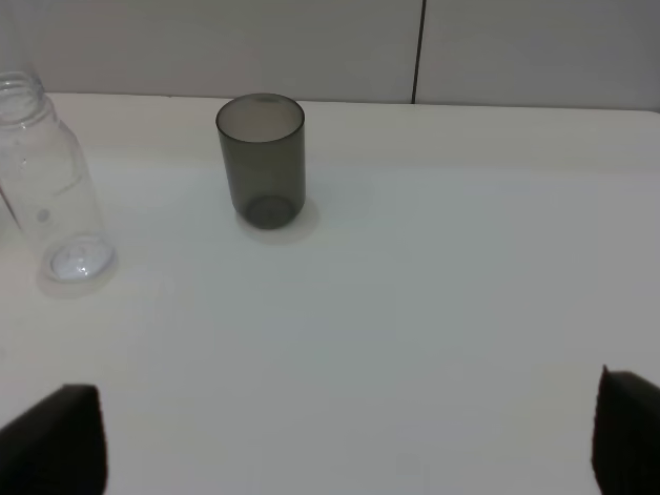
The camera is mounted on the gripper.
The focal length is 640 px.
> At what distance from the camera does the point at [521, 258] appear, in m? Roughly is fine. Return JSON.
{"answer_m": 0.55}
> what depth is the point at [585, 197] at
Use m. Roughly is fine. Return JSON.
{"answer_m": 0.62}
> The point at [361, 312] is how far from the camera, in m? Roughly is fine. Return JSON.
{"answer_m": 0.51}
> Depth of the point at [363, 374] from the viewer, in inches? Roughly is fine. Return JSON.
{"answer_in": 18}
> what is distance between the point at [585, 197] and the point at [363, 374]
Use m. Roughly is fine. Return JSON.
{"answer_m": 0.30}
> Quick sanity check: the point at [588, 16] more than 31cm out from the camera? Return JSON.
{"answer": true}
